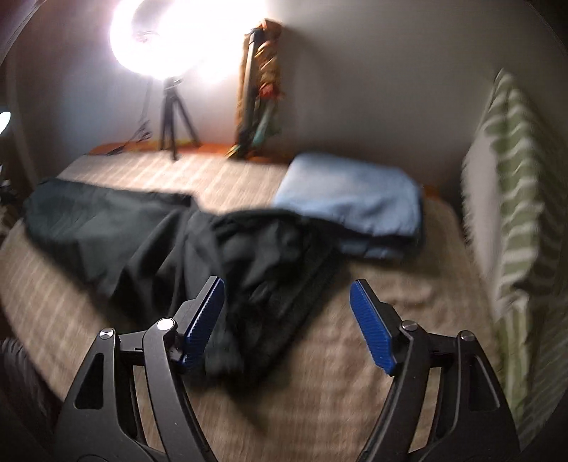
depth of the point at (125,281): 8 inches.
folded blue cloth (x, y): (355,198)
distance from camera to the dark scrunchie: Not in this picture.
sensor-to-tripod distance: 18 inches.
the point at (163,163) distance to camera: 18 inches.
